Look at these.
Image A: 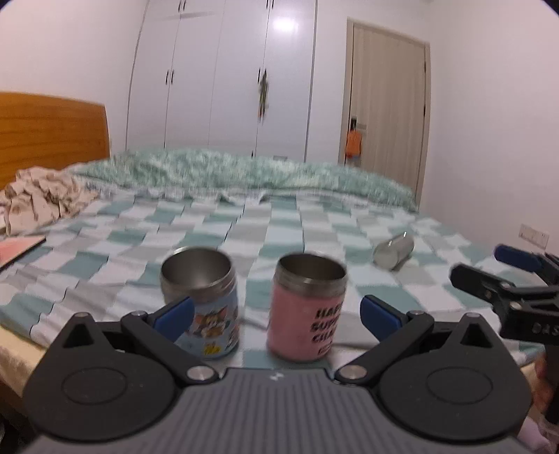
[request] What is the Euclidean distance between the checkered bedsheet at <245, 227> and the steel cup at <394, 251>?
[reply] roughly 0.40m
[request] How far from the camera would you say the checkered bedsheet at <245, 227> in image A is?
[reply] roughly 0.73m
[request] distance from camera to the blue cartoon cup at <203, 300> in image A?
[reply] roughly 0.23m
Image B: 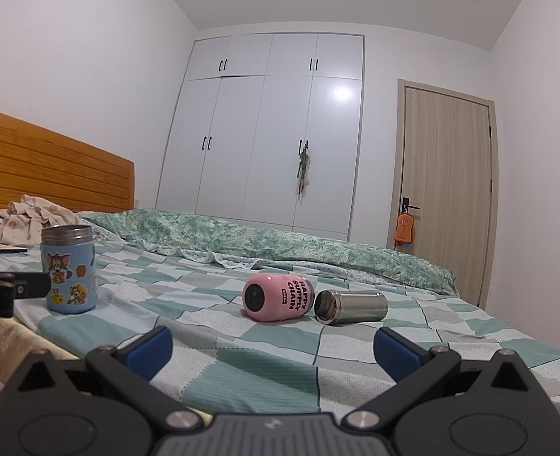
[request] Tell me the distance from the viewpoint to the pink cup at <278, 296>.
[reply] roughly 0.48m
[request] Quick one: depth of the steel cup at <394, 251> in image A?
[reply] roughly 0.54m
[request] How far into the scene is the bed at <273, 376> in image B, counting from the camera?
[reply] roughly 0.24m
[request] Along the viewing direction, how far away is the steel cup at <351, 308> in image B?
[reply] roughly 0.53m
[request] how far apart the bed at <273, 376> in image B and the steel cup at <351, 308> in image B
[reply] roughly 0.32m
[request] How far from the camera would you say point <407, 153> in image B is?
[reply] roughly 2.27m
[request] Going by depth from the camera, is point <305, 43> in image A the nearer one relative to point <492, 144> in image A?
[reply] nope
